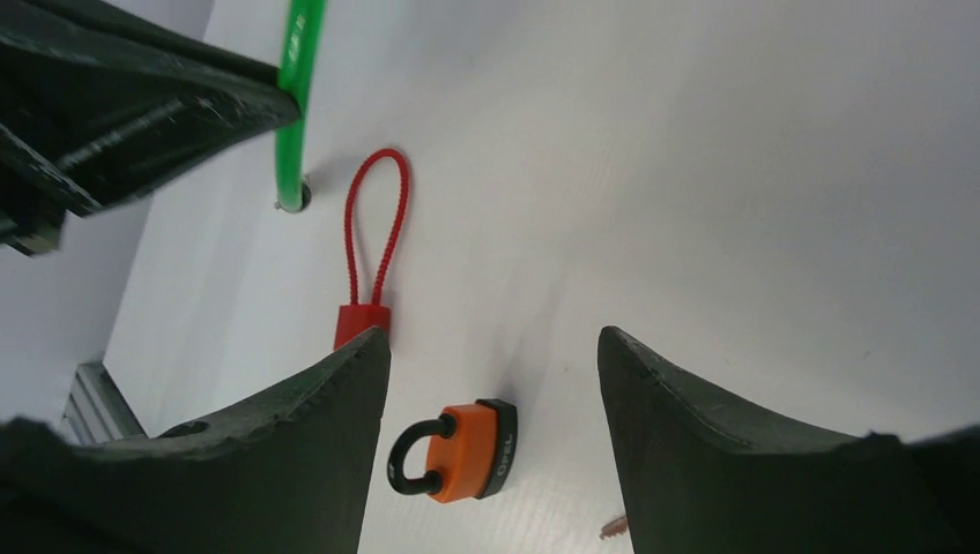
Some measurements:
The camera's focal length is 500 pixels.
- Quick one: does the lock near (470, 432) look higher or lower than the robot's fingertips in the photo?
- lower
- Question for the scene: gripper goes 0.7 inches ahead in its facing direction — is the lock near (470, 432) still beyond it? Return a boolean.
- false
